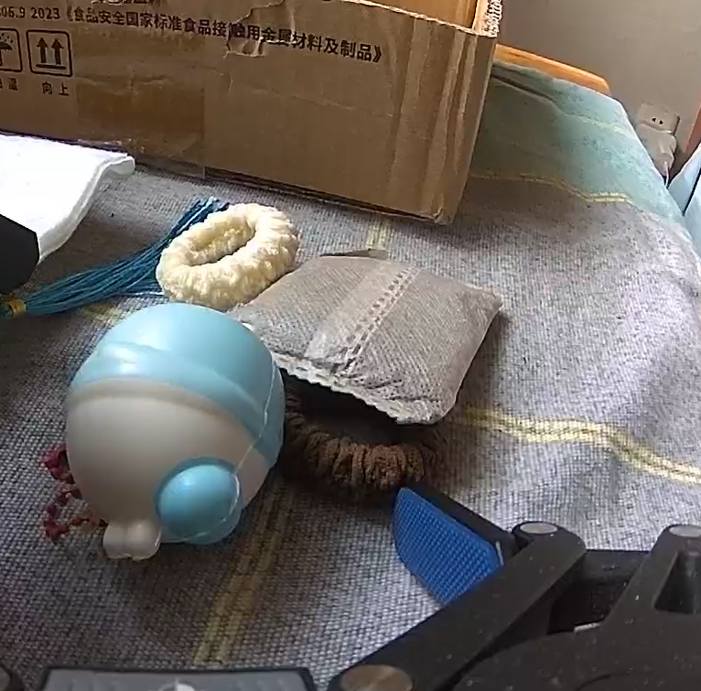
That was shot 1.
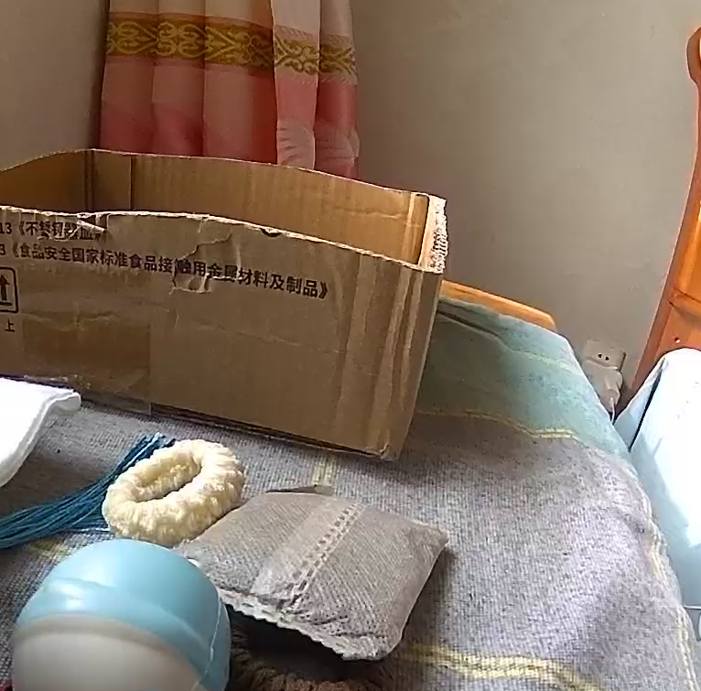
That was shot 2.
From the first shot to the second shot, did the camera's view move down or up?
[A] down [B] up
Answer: B
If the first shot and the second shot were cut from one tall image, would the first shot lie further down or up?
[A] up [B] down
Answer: B
